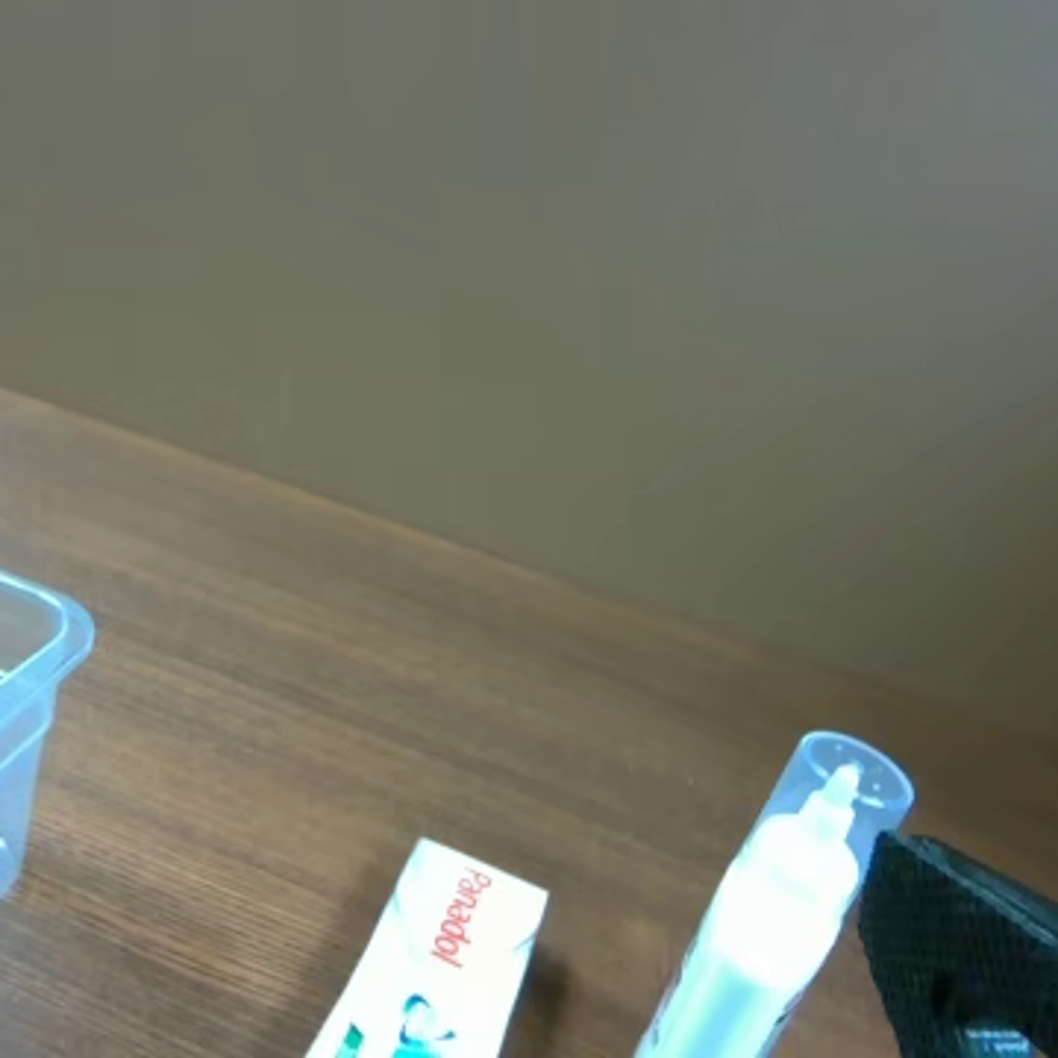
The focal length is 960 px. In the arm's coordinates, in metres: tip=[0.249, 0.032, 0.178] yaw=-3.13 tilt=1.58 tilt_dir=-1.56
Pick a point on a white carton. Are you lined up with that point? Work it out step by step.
White carton: pixel (430, 988)
Going straight down, the gripper lands: below the image
Error right in the image: about 0.045 m
Error up in the image: about 0.132 m
Image right, in the arm's axes = (cos(yaw), sin(yaw)) = (cos(-3.13), sin(-3.13)) = (-1.000, -0.012)
Image up, in the arm's axes = (-sin(yaw), cos(yaw)) = (0.012, -1.000)
Move = error right * image right + error up * image up = 0.045 * (-1.000, -0.012) + 0.132 * (0.012, -1.000) = (-0.043, -0.133) m
Goal = tip + move = (0.249, 0.032) + (-0.043, -0.133) = (0.206, -0.101) m
Distance to move = sqrt((-0.043)^2 + (-0.133)^2) = 0.140 m
Lined up (within 0.02 m)? 0.140 >= 0.02, so no
